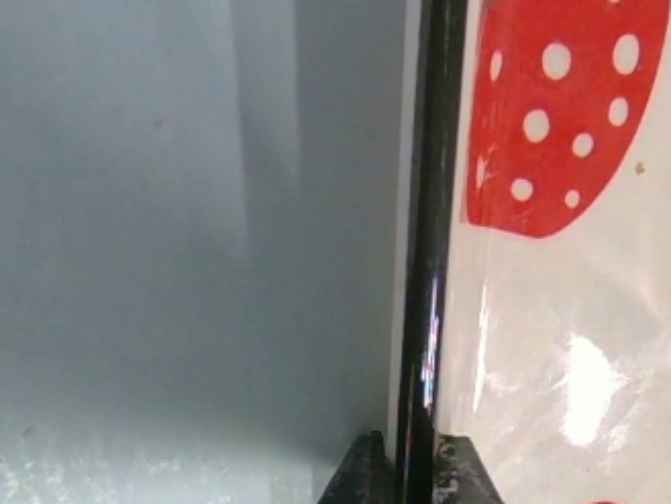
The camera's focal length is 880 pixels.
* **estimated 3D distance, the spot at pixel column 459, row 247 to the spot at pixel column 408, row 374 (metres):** 0.020
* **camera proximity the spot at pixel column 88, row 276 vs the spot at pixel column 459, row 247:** spot at pixel column 88, row 276
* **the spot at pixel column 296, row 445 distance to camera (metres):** 0.137
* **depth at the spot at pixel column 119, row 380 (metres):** 0.114
